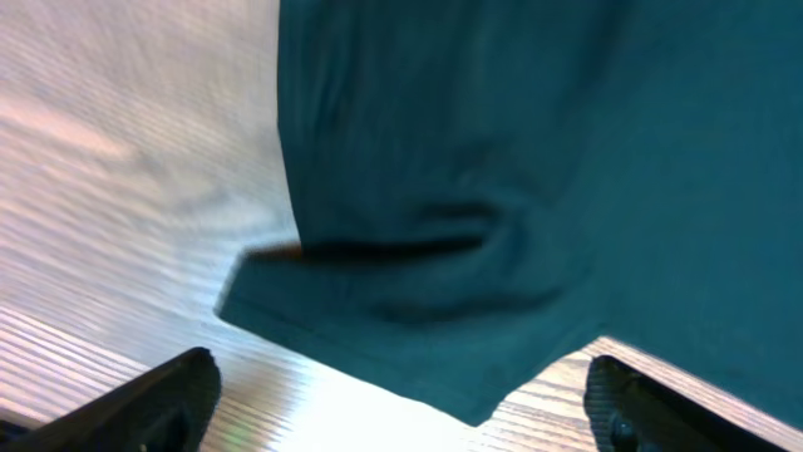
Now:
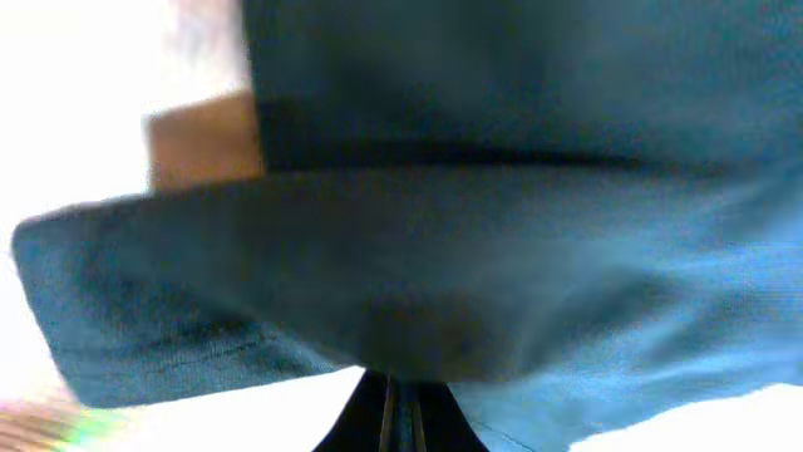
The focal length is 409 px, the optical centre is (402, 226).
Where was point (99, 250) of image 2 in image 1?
[258, 306]
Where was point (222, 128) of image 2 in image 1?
[296, 255]
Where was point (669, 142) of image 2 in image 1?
[462, 233]
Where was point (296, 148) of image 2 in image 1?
[322, 258]
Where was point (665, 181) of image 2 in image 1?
[467, 248]
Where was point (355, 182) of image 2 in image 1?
[345, 267]
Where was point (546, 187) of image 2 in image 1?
[417, 258]
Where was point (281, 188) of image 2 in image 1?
[319, 273]
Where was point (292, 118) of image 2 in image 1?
[319, 248]
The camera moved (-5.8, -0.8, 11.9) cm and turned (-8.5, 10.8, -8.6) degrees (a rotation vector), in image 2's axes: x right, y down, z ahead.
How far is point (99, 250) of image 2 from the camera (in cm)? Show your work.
In image 1: (258, 306)
Lens distortion: small
Corrected for the turn = (258, 306) rotated by (8.5, -10.8, 8.6) degrees = (160, 219)
Parallax in x = 160 - 99 = 61 px
Pixels from centre = 160 - 402 = -242 px
Depth = (focal length * move right - pixels from centre * move ahead) / parallax = (409 * (-5.8) - (-242) * 11.9) / 61 = (-2372.2 - (-2879.8)) / 61 = 507.6 / 61 = 8.3 cm
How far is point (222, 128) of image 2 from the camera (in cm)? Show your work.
In image 1: (296, 255)
Lens distortion: small
Corrected for the turn = (296, 255) rotated by (8.5, -10.8, 8.6) degrees = (209, 171)
Parallax in y = 171 - 128 = 43 px
Pixels from centre = 171 - 226 = -55 px
Depth = (focal length * move down - pixels from centre * move ahead) / parallax = (409 * (-0.8) - (-55) * 11.9) / 43 = (-327.2 - (-654.5)) / 43 = 327.3 / 43 = 7.6 cm
